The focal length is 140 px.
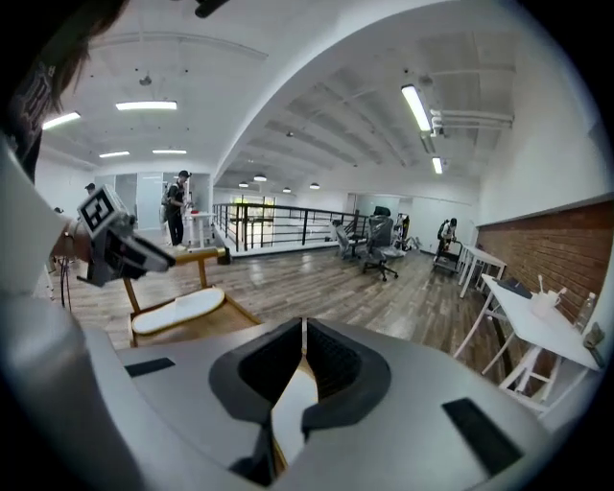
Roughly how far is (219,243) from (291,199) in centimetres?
347.3

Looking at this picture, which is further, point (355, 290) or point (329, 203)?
point (329, 203)

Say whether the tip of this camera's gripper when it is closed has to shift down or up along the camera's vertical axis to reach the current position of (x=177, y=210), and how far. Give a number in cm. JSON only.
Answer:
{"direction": "up", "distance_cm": 85.8}

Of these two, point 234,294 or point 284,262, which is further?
point 284,262

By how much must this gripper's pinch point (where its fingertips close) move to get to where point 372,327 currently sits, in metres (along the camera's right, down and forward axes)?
(0.647, 0.676, 1.060)

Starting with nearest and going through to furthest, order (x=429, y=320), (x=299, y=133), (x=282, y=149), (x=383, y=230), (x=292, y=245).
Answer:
(x=429, y=320), (x=383, y=230), (x=292, y=245), (x=299, y=133), (x=282, y=149)

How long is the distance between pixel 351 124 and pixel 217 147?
4923 millimetres

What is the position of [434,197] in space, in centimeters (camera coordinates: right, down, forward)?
(454.2, -179.4, 386.8)

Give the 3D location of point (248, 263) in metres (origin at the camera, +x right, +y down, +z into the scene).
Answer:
(-0.924, 0.250, 2.367)

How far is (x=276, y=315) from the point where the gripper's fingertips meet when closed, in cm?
130.7

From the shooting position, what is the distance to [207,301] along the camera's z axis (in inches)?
14.36

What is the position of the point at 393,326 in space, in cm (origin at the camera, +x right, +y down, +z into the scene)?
(86.9, 75.1, 116.3)

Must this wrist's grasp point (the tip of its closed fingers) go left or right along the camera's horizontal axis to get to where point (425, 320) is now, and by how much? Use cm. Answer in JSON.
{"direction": "right", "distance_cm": 133.1}

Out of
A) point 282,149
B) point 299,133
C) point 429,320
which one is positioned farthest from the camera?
point 282,149

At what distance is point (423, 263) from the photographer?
3.226 meters

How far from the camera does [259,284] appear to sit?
5.748 ft

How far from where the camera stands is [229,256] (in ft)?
7.498

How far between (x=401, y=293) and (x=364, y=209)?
4.957 metres

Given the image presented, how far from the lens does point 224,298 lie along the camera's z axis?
408mm

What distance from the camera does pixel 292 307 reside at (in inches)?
54.94

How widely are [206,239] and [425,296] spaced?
4.726 m

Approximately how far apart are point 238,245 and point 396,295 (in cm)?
271.5

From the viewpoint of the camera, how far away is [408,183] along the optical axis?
14.808ft

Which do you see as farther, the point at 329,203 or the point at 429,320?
the point at 329,203

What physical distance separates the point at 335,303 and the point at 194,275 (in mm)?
1879

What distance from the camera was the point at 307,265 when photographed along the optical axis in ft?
8.264

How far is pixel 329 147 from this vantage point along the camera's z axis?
4.650m
